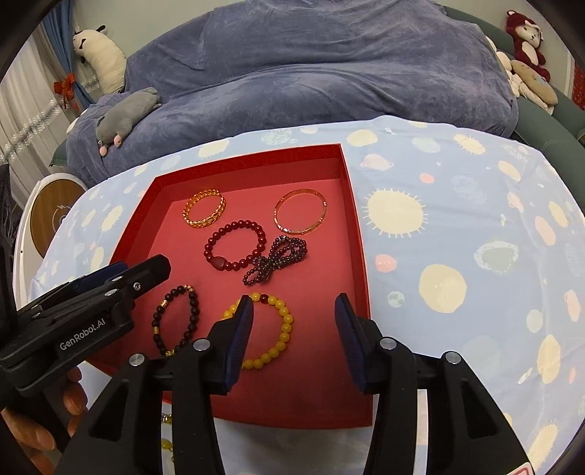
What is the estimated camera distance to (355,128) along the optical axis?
1.042ft

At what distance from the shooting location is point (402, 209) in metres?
0.213

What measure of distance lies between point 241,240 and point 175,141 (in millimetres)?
770

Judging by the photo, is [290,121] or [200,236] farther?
[290,121]

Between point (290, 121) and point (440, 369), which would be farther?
point (290, 121)

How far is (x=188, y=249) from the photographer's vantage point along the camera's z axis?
0.232m

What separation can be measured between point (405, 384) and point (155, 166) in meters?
0.506

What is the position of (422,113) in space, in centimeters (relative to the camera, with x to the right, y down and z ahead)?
(45.6, -46.8, 60.6)

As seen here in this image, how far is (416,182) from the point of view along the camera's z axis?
0.231 meters

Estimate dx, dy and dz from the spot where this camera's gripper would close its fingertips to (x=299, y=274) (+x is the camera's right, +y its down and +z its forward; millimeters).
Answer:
(3, -12, 64)

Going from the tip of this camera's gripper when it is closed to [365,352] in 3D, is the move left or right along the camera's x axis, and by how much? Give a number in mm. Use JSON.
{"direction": "right", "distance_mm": 24}

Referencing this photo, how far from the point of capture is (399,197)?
222 mm

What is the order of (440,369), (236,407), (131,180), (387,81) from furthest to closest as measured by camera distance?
(387,81), (131,180), (236,407), (440,369)

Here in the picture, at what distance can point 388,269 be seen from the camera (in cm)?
18.0

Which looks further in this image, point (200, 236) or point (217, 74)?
point (217, 74)

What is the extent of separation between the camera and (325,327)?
0.532ft

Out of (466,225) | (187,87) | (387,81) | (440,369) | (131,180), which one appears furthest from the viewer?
(187,87)

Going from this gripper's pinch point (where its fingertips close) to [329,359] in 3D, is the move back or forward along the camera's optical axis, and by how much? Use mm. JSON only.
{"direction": "forward", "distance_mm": 18}

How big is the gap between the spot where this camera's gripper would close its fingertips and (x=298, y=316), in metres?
0.046

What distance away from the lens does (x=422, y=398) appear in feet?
0.372

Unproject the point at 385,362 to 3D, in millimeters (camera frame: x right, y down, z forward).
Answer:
(32, 40, 66)

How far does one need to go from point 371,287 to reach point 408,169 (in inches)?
6.61

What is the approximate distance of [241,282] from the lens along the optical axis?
0.198 metres

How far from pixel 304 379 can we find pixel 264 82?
92.1cm

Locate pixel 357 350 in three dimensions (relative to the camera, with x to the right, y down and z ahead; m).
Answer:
(0.023, 0.038, 0.074)

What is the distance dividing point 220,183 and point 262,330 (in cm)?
18.5

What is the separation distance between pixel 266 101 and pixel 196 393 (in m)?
0.816
